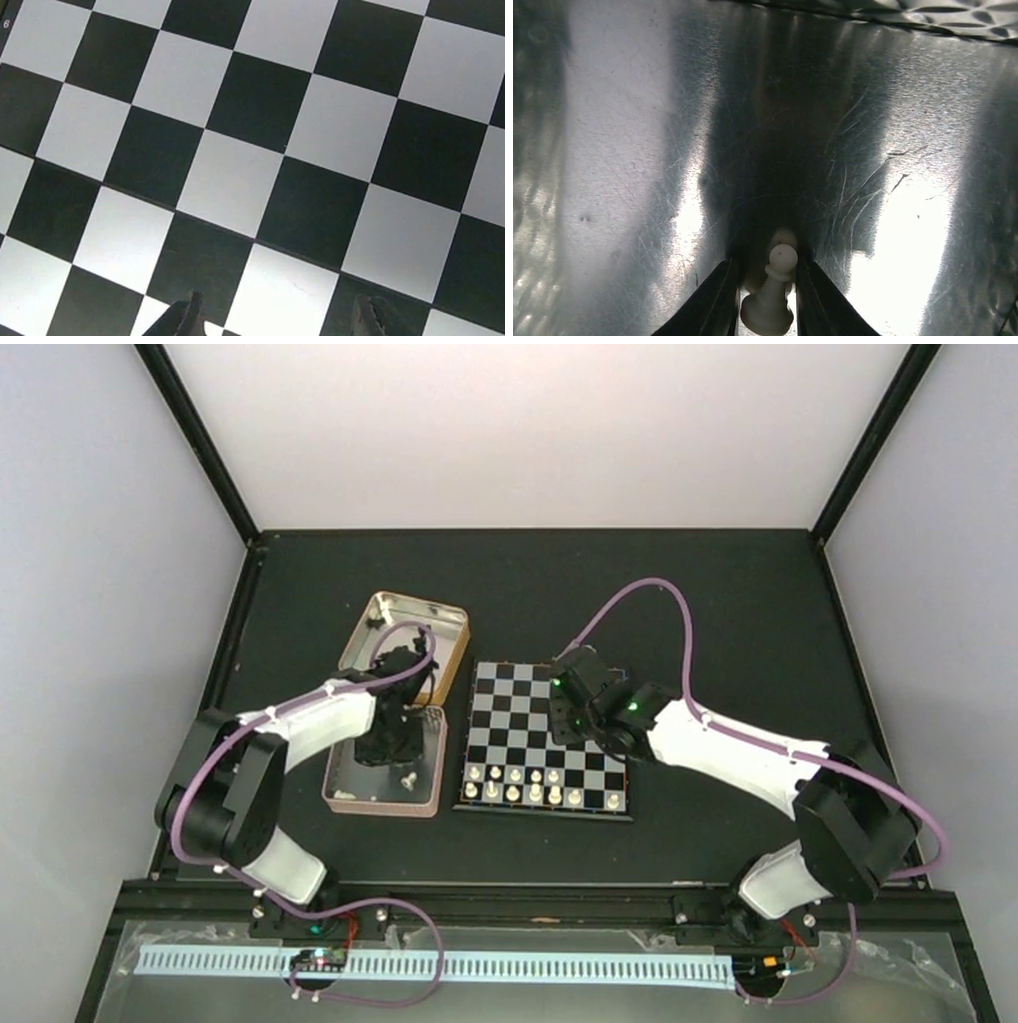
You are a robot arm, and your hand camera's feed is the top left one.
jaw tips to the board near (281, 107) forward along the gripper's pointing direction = 99 mm.
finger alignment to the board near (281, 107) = Right: 2 mm, up: 7 mm.
